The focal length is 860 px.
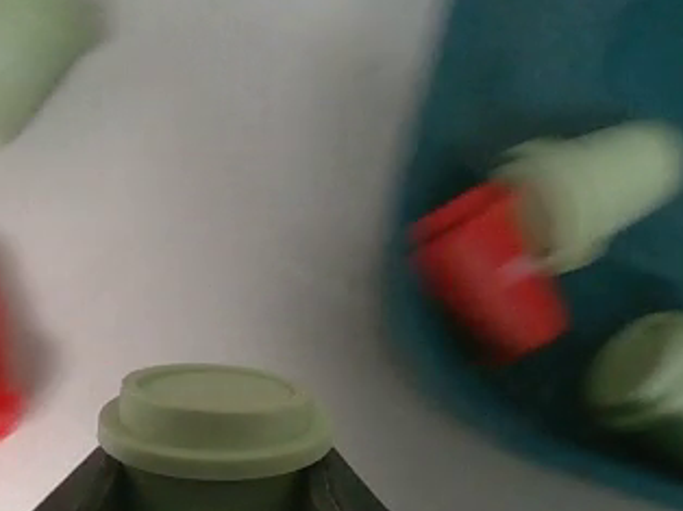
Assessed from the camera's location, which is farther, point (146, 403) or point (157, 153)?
point (157, 153)

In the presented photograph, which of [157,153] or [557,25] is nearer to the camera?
[157,153]

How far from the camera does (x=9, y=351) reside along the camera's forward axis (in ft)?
0.74

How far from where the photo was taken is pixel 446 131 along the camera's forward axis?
10.36 inches

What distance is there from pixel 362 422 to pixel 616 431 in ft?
0.22

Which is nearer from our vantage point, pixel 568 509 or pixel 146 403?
pixel 146 403

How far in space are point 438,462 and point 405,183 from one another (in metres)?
0.08

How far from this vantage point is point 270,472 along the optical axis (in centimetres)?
12.6

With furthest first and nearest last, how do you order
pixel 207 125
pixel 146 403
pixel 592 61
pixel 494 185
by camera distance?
1. pixel 592 61
2. pixel 207 125
3. pixel 494 185
4. pixel 146 403

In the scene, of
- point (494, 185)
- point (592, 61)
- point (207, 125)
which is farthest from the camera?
point (592, 61)

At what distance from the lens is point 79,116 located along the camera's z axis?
246 mm

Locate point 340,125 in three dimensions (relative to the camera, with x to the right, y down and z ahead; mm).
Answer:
(-1, -38, 259)

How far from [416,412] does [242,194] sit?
0.08 m

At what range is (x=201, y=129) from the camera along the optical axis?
0.826 feet

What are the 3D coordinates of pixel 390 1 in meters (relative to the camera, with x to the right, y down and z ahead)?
(0.013, -0.075, 0.272)

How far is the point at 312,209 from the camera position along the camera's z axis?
252mm

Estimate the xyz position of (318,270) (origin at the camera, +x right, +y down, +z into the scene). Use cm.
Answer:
(-0.7, 0.5, 24.8)

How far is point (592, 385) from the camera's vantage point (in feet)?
0.81

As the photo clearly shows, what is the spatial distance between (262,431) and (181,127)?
0.466 feet

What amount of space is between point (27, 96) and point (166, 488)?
0.462 feet

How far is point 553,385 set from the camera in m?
0.25

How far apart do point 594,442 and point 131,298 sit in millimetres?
136

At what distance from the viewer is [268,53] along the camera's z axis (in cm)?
26.1
